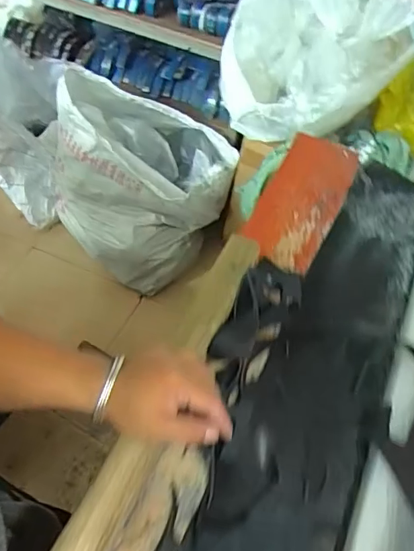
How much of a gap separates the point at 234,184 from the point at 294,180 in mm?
851

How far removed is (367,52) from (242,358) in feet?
3.625

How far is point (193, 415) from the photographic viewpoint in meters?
0.438

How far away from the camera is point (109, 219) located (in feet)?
5.359

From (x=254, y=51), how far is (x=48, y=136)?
853 millimetres

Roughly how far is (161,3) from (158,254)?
2.539 feet

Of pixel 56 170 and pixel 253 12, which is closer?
pixel 253 12

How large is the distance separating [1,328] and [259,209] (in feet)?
1.608

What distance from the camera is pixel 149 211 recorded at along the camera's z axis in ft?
5.439

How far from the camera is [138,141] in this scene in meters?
1.624

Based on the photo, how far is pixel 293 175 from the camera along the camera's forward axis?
2.645 feet

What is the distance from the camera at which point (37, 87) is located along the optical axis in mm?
1630

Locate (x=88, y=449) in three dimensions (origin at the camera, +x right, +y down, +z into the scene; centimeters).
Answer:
(-32.4, 47.8, 130.7)

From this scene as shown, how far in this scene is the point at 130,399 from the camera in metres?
0.433

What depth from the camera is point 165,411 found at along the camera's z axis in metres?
0.430

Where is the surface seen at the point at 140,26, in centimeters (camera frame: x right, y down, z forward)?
(-19.1, -71.7, 142.1)

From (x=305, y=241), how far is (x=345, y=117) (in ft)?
2.891

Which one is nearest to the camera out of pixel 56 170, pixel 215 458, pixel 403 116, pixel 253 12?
pixel 215 458

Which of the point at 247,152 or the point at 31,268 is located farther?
the point at 31,268

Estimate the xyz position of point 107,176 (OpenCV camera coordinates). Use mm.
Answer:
(-318, -318, 1562)

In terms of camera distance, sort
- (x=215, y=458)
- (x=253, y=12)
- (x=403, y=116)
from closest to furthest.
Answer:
(x=215, y=458) → (x=253, y=12) → (x=403, y=116)

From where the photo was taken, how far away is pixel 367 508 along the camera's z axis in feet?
1.490

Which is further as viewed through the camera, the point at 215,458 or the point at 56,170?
the point at 56,170
